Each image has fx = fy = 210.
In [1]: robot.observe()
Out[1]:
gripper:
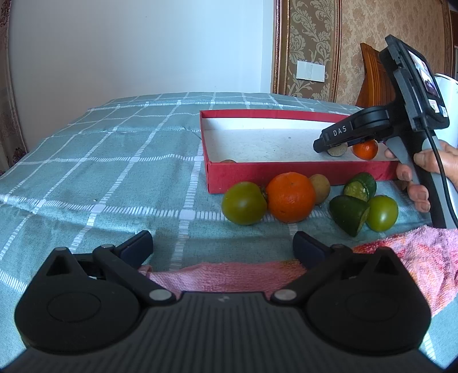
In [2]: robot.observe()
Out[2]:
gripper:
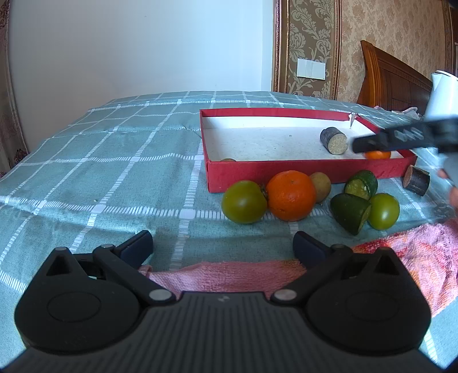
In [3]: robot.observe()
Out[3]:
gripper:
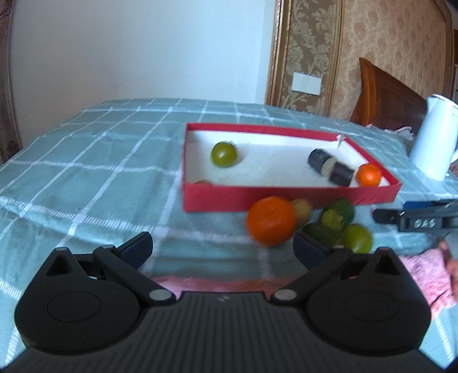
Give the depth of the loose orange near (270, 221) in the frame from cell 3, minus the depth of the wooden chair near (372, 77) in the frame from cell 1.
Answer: -71.9cm
